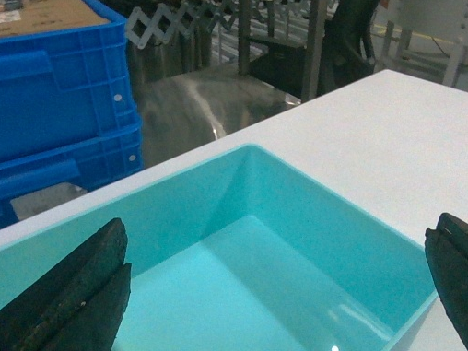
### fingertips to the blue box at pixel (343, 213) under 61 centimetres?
Yes.

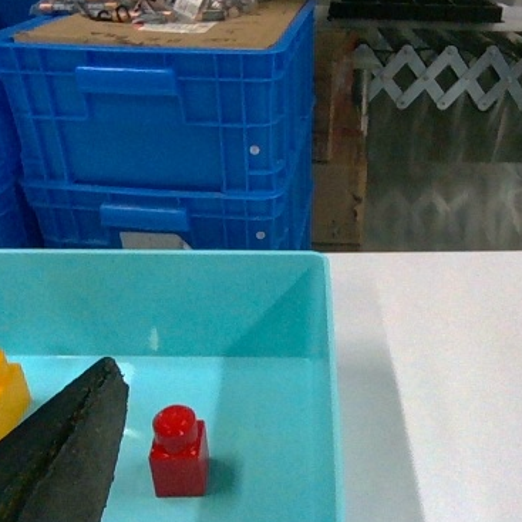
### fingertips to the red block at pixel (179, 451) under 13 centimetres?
No.

